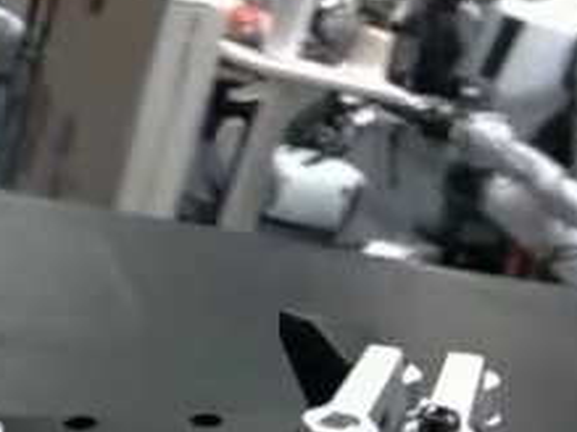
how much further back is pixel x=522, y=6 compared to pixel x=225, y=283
1.61m.
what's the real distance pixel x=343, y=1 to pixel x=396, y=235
1.03m.
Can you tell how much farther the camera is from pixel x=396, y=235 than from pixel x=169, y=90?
2.09m.
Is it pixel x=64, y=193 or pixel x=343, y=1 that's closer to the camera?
Pixel x=64, y=193.
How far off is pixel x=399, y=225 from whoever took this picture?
3.69m.
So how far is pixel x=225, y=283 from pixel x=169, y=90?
0.82m.
